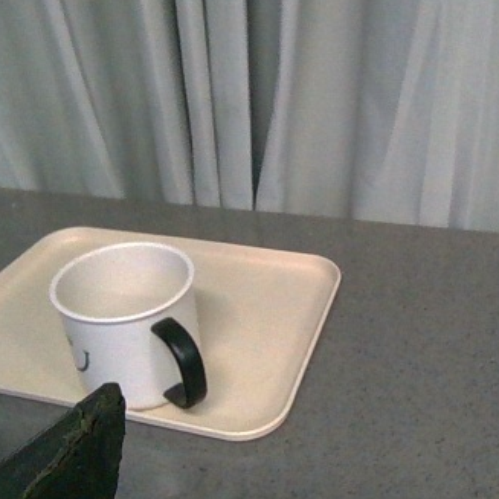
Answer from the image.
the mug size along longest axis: 122 mm
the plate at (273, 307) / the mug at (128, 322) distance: 170 mm
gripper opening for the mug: 84 mm
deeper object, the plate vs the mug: the plate
